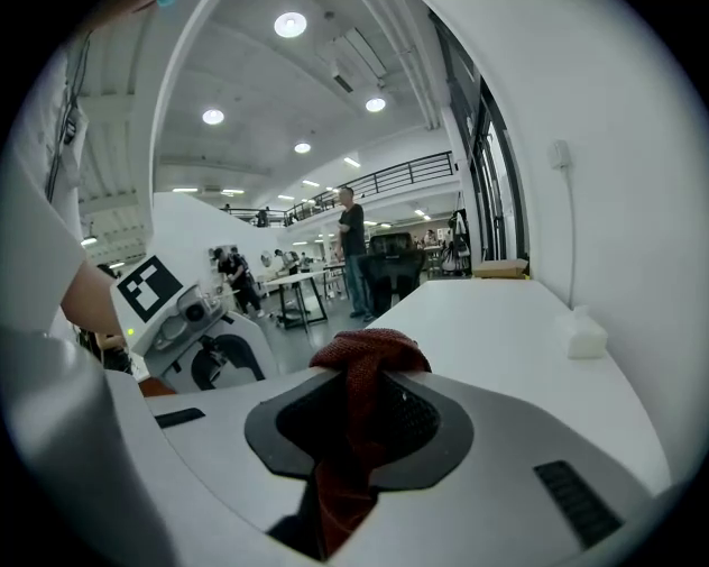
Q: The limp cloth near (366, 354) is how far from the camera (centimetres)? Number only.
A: 9.6
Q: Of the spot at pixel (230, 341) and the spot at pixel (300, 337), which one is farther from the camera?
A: spot at pixel (300, 337)
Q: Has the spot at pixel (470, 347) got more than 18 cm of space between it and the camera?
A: Yes.
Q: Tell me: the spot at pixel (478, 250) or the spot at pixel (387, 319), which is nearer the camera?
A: spot at pixel (387, 319)
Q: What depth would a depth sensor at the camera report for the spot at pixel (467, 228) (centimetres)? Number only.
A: 364.9
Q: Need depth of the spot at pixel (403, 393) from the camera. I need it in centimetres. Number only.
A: 7.4
